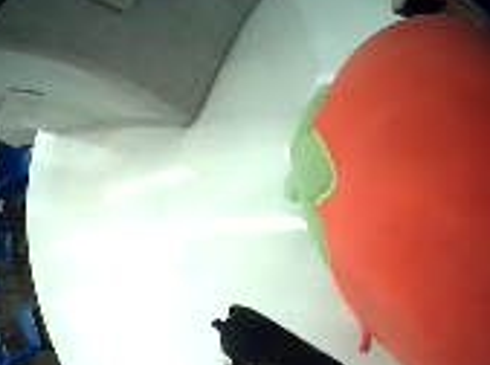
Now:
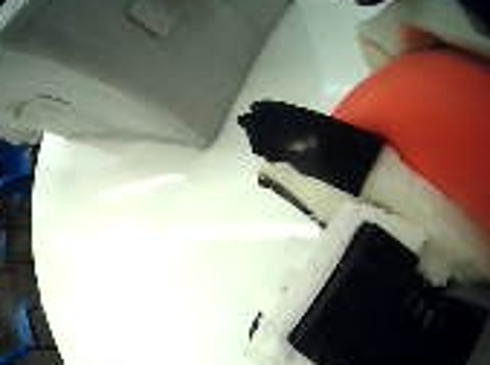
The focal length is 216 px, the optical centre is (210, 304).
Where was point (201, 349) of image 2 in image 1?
[191, 349]
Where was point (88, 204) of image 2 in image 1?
[77, 198]
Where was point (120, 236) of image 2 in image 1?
[107, 229]
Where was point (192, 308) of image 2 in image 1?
[180, 304]
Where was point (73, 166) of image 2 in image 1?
[63, 160]
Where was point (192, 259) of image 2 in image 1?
[179, 249]
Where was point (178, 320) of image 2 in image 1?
[166, 317]
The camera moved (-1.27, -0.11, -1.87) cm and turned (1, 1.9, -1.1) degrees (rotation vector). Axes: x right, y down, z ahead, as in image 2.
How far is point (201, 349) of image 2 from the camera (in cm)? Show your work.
In image 1: (191, 349)
Lens distortion: small
Without the rotation = (191, 349) rotated by (-1, -1.9, 1.1) degrees = (183, 353)
Shift in x = 183 - 201 = -18 px
Pixels from centre = 183 - 210 = -27 px
Depth = (focal length × move right - pixels from centre × move ahead) / shift = (216 × (-1.27) - (-27) × (-1.87)) / (-18) = (-274.32 - 50.49) / (-18) = -324.81 / (-18) = 18.0 cm
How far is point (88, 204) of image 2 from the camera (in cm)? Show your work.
In image 1: (77, 198)
Lens distortion: too large to triangulate
Depth ≈ 24.3 cm
